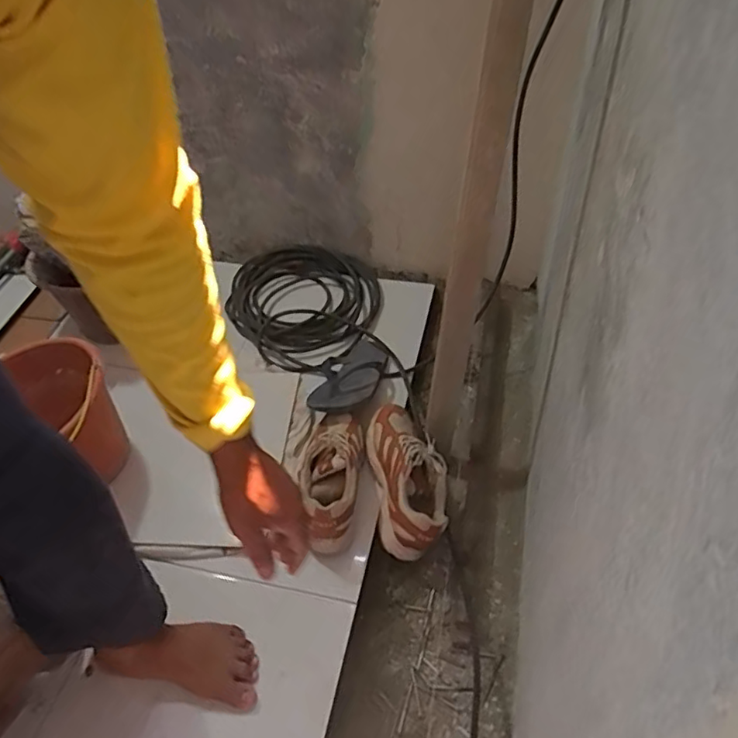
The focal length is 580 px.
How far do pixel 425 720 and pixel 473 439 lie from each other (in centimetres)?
51.7

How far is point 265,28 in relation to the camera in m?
1.154

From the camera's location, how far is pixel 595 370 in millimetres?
554

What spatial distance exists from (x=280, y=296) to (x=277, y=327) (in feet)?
0.514

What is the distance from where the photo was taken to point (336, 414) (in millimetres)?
1101

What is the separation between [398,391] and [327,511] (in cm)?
38.4

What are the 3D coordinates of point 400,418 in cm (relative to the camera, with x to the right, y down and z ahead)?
(5.9, 9.3, 108.6)

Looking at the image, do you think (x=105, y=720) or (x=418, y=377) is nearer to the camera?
(x=105, y=720)

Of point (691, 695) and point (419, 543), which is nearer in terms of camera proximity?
point (691, 695)

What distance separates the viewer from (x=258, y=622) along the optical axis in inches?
36.35

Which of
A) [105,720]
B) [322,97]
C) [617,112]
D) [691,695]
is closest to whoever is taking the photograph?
[691,695]

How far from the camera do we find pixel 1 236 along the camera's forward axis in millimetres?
1552

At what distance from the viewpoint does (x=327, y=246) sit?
4.972 feet

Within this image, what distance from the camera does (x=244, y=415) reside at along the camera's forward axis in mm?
503

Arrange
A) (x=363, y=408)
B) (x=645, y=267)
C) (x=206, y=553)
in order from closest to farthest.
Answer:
(x=645, y=267) < (x=206, y=553) < (x=363, y=408)

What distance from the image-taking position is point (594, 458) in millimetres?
505

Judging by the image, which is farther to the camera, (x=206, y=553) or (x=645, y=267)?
(x=206, y=553)

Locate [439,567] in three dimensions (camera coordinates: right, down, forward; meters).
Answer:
(0.122, 0.343, 0.995)

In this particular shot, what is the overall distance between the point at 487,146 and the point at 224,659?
84.7 centimetres

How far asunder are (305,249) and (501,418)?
69.3 cm

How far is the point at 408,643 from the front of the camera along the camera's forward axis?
91.9 cm

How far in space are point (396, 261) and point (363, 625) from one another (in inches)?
34.50

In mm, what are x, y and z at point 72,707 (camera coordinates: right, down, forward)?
(-433, 494, 843)
